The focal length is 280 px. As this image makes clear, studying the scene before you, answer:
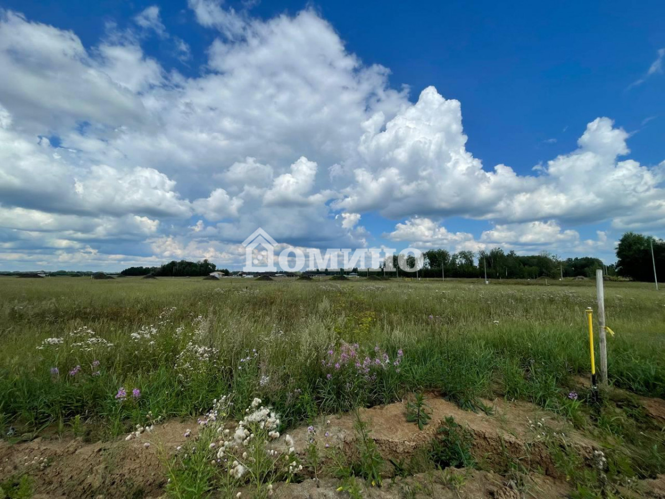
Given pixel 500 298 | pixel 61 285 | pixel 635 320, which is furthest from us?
pixel 61 285

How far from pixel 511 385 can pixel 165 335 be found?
6411 millimetres

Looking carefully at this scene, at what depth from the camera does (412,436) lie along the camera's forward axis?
3.09 meters

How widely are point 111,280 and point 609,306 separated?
156 ft

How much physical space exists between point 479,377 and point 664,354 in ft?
12.4

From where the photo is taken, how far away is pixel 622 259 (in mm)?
69000

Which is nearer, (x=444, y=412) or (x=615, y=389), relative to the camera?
(x=444, y=412)

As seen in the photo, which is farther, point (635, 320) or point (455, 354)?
point (635, 320)

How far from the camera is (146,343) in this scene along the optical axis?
17.5ft

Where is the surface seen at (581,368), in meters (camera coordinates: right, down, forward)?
(4.41, 2.11, 4.98)

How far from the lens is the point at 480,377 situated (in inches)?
166

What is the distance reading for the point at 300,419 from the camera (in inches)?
137

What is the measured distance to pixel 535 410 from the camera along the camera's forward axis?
3764 mm

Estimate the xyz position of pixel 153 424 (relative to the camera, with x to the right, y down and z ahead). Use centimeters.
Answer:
(-187, 184, 294)

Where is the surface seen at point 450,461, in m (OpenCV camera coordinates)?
(1.23, 2.20, 2.92)

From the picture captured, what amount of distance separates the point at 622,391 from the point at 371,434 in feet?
13.2

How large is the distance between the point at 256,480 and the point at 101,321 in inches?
364

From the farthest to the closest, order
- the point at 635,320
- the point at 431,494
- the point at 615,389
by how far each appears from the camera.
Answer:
the point at 635,320 > the point at 615,389 > the point at 431,494

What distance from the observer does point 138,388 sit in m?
3.79

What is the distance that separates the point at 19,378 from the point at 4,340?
3825mm

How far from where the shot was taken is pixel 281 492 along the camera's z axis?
7.93 ft

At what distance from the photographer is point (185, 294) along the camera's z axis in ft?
55.6

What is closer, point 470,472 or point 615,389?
point 470,472
